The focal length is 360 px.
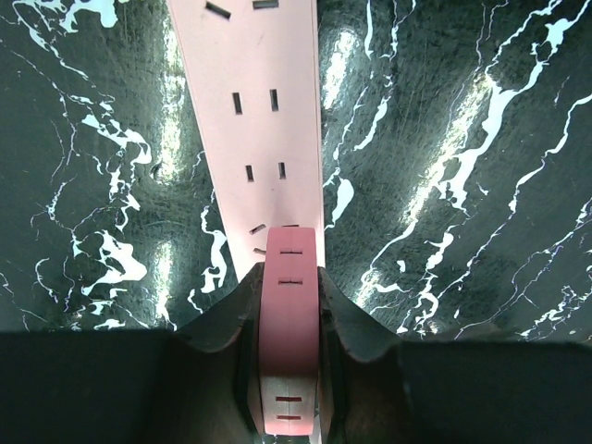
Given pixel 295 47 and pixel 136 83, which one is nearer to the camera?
pixel 295 47

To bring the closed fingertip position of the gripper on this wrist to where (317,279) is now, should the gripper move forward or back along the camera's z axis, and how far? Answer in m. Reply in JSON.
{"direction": "back", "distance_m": 0.036}

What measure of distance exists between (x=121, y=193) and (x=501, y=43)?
0.180 metres

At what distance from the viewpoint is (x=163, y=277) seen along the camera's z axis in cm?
21.5

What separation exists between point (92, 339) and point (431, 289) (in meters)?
0.227

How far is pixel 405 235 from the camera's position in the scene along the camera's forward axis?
7.95 inches

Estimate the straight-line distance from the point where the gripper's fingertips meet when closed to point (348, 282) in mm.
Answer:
84

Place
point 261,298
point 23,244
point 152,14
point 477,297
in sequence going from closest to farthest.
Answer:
point 261,298, point 152,14, point 23,244, point 477,297

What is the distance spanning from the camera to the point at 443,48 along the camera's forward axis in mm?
140

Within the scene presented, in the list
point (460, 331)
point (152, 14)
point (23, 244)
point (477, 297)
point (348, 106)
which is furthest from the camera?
point (460, 331)

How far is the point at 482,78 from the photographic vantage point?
14.8 centimetres

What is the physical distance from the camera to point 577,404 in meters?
0.030

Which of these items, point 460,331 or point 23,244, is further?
point 460,331

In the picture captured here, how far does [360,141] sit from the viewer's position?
16.4 cm

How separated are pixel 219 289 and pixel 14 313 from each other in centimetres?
13.6

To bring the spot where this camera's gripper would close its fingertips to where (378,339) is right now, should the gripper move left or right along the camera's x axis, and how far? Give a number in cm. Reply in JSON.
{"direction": "right", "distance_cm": 1.9}

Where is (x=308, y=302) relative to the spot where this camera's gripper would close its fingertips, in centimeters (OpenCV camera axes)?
(0.5, 0.4, -4.3)

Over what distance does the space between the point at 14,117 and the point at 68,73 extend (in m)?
0.034

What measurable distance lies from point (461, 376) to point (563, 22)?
164 mm

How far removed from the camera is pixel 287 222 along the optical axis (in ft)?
0.506

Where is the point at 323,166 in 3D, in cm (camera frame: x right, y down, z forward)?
(1.2, -2.8, 17.1)

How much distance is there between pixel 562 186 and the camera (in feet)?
0.608

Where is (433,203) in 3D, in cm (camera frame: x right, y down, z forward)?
(7.1, -1.2, 18.9)

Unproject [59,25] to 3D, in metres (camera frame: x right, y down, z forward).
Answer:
(-0.087, -0.073, 0.130)

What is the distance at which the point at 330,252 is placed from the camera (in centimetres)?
20.8

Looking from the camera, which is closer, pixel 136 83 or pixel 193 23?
pixel 193 23

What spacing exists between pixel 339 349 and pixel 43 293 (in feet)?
0.743
